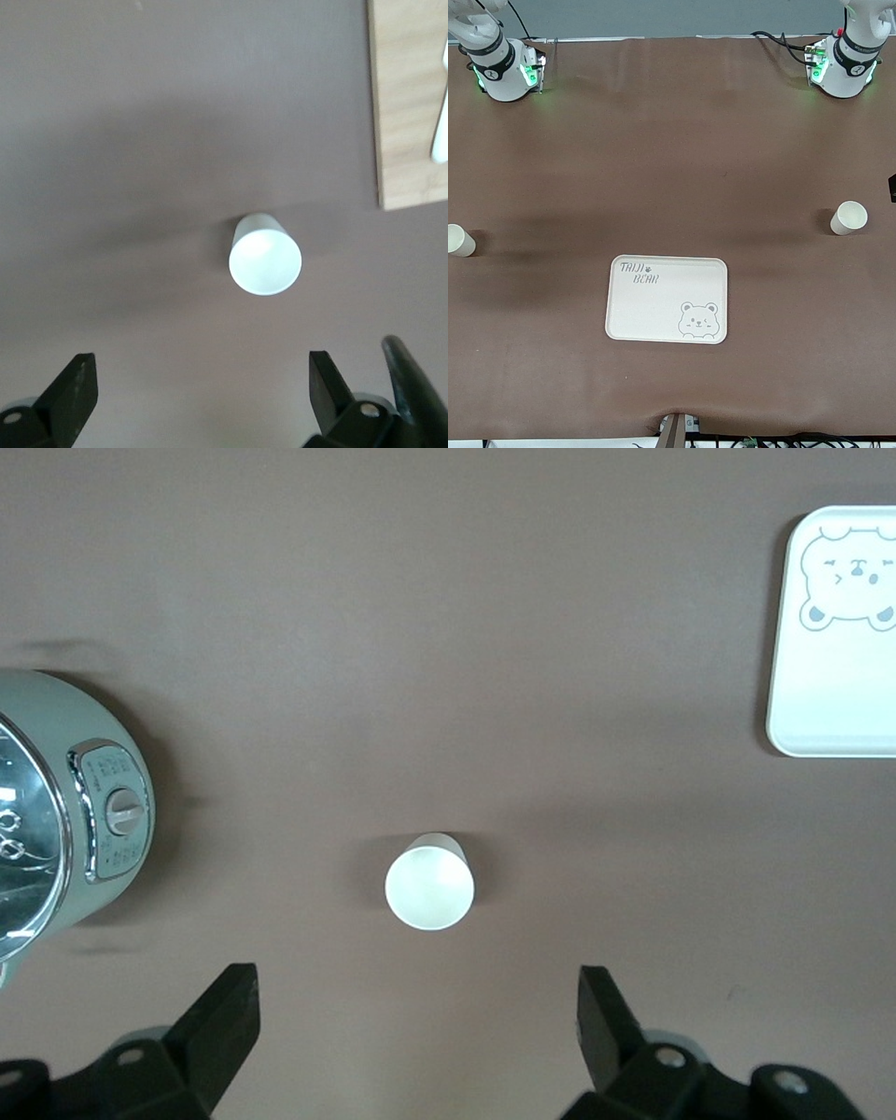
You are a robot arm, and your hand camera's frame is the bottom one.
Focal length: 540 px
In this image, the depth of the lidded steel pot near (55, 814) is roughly 42 centimeters.
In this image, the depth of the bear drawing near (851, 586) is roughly 49 centimeters.
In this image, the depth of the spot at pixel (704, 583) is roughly 49 centimeters.
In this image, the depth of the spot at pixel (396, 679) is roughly 52 centimeters.
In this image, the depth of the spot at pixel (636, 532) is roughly 49 centimeters.
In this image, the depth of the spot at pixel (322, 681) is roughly 52 centimeters.
